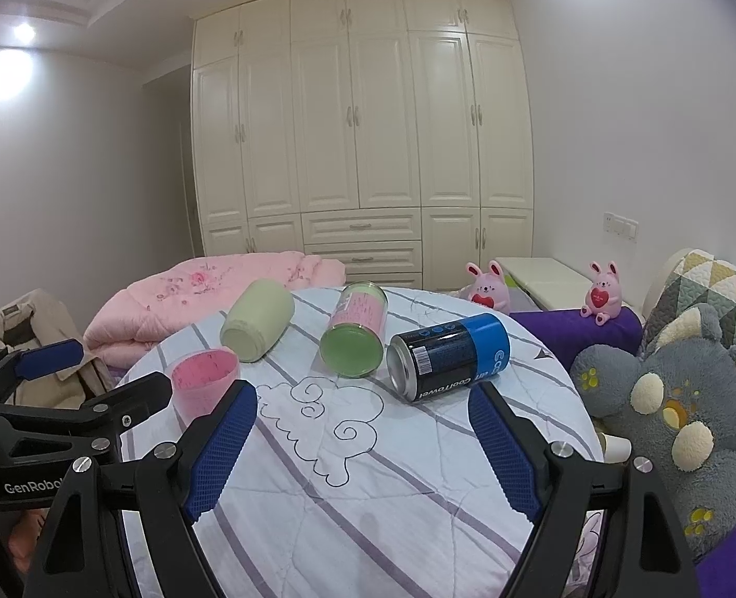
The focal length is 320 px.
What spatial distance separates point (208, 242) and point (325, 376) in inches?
87.45

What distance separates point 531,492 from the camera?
0.061m

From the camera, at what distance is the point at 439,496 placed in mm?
185

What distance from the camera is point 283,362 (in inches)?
14.45

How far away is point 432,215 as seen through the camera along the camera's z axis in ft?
6.620

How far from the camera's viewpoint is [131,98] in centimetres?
201.2

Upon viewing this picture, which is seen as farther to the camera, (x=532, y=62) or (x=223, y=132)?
(x=223, y=132)

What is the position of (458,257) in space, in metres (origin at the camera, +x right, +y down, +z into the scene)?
(0.610, -0.281, 2.100)

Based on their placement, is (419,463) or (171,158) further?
(171,158)

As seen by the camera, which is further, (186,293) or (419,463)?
(186,293)

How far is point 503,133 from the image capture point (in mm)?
1781

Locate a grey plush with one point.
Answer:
[680,403]

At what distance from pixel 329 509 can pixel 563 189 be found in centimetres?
187.7

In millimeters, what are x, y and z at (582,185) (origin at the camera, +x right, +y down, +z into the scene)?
(1091, -577, 1292)

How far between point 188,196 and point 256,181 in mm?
1849

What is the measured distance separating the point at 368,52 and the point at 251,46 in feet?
2.777

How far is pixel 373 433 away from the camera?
25.3cm

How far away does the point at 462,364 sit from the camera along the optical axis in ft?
0.918
